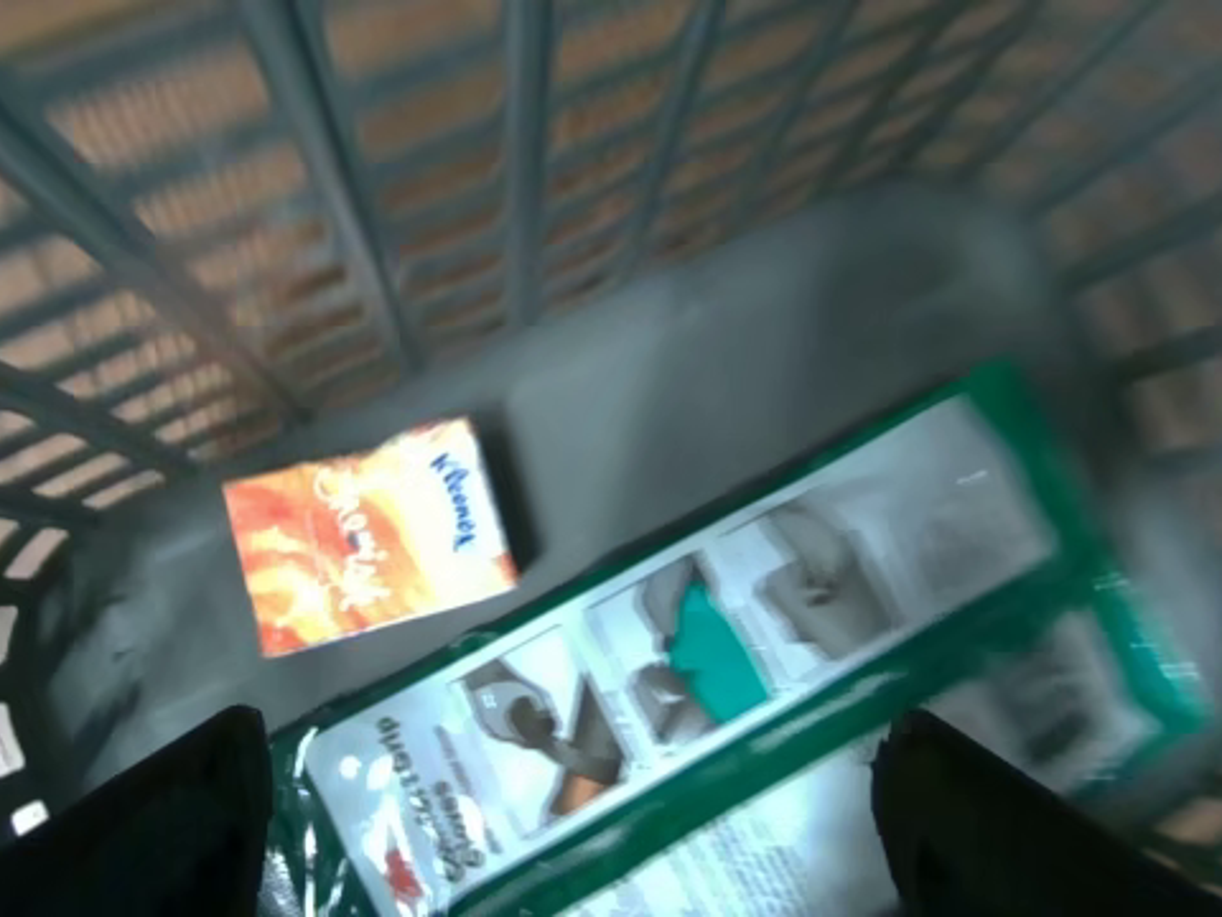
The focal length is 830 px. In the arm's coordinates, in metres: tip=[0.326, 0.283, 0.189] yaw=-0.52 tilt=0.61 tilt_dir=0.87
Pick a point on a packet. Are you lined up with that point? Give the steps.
Packet: at (632, 729)
Spot straight below the gripper: (496, 645)
Gap right in the picture ≈ 0.043 m
Gap up in the picture ≈ -0.025 m
Picture right, in the arm's axes = (cos(yaw), sin(yaw)) = (cos(-0.52), sin(-0.52)) = (0.868, -0.497)
Picture up, in the arm's axes = (-sin(yaw), cos(yaw)) = (0.497, 0.868)
Move = gap right · picture right + gap up · picture up = 0.043 · (0.868, -0.497) + (-0.025) · (0.497, 0.868) = (0.025, -0.043) m
New position = tip + move = (0.326, 0.283) + (0.025, -0.043) = (0.351, 0.240) m
Length of the move = √(0.025² + (-0.043)²) = 0.050 m
Lined up (within 0.02 m)? 0.050 ≥ 0.02, so no
